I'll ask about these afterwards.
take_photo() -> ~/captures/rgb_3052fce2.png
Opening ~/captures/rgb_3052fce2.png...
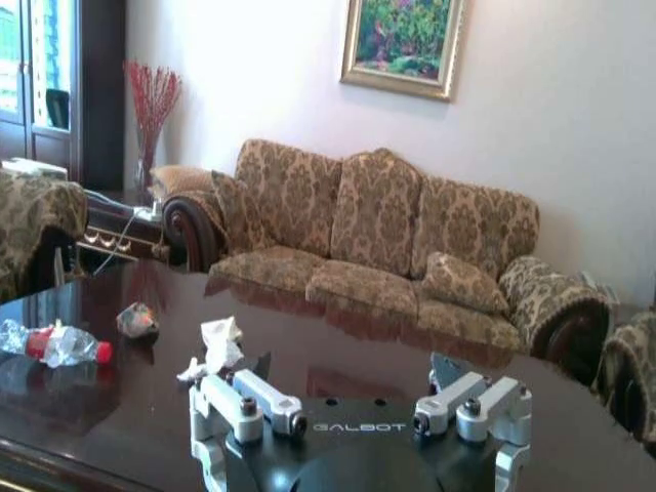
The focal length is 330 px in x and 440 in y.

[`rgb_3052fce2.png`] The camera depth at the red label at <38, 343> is 0.67 metres.
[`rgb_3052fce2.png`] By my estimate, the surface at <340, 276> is 1.77 metres from the camera.
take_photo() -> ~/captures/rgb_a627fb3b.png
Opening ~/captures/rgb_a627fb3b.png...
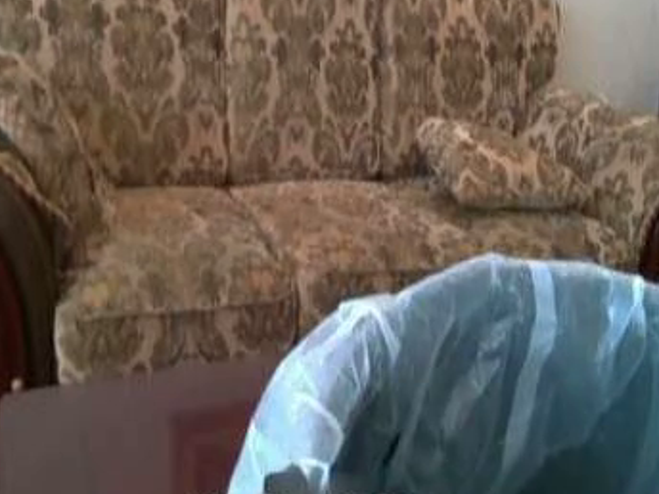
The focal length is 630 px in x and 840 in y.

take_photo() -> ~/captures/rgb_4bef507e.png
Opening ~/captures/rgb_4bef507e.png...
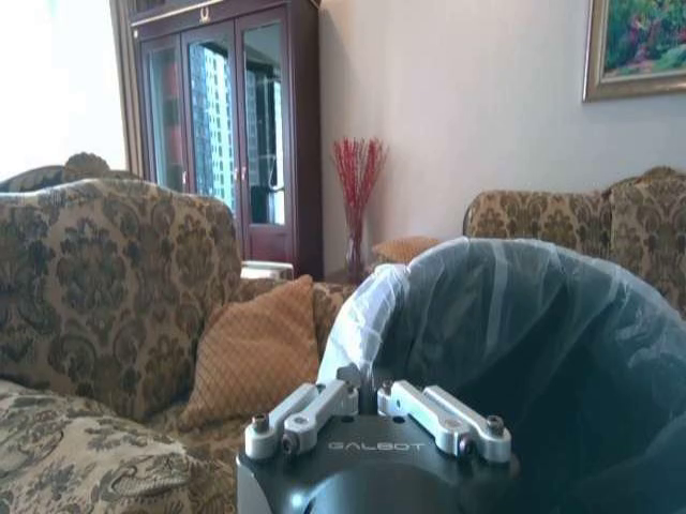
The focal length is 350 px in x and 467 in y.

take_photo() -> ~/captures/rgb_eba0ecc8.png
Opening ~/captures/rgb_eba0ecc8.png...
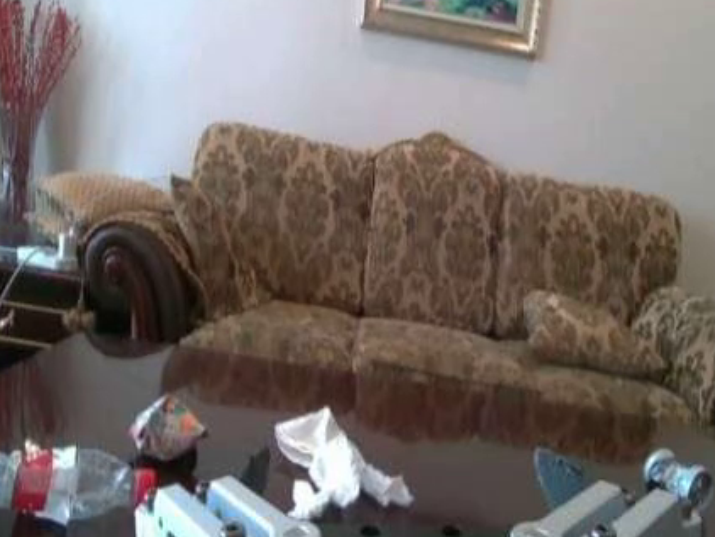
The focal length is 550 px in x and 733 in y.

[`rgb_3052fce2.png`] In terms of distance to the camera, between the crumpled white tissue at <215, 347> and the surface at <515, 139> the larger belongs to the surface at <515, 139>.
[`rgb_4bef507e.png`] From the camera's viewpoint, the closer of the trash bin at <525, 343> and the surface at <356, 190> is the trash bin at <525, 343>.
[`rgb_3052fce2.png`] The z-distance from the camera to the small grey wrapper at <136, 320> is 0.81 metres.
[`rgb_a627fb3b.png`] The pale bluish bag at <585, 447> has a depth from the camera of 0.27 metres.
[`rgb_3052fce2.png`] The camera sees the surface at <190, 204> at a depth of 1.76 metres.
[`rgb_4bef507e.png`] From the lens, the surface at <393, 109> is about 2.51 metres away.
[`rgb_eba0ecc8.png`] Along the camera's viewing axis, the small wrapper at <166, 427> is 0.75 metres out.
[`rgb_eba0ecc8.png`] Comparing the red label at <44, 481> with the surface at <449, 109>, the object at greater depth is the surface at <449, 109>.
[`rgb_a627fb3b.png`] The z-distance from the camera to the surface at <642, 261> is 1.80 metres.
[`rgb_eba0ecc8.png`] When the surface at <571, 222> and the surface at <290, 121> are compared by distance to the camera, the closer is the surface at <571, 222>.
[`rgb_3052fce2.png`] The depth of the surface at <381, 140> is 2.41 metres.
